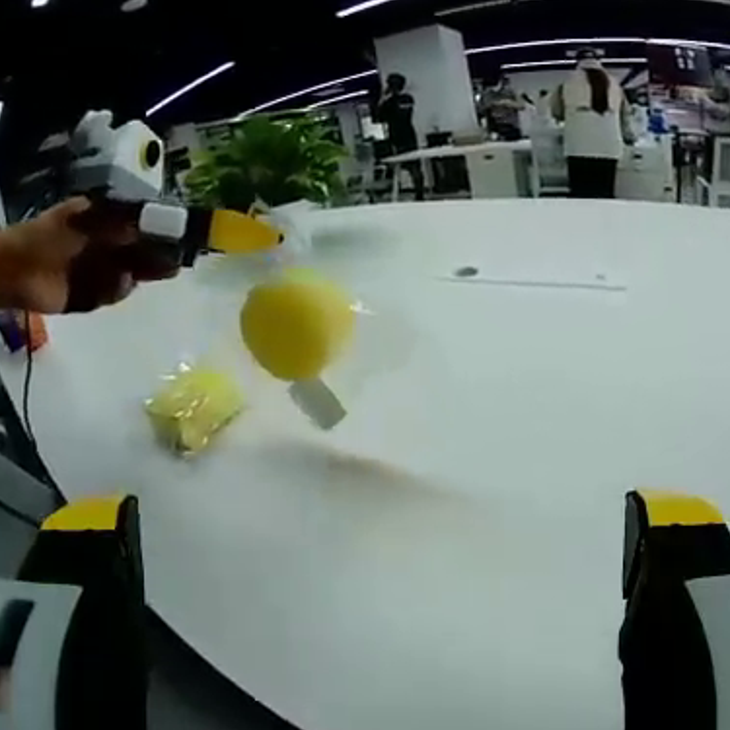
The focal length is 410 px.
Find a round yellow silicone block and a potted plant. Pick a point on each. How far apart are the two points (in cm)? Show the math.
Round yellow silicone block: pixel (294, 316), depth ≈ 26.5 cm
Potted plant: pixel (277, 160), depth ≈ 79.6 cm
Difference in the image plane ≈ 37.0 cm
Depth difference = 79.6 - 26.5 = 53.1 cm
Distance = sqrt(difference in the image plane^2 + depth difference^2) = sqrt(37.0^2 + 53.1^2) = 64.7 cm
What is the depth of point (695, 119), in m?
2.17
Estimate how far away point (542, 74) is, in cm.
506.6
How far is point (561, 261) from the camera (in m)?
0.69
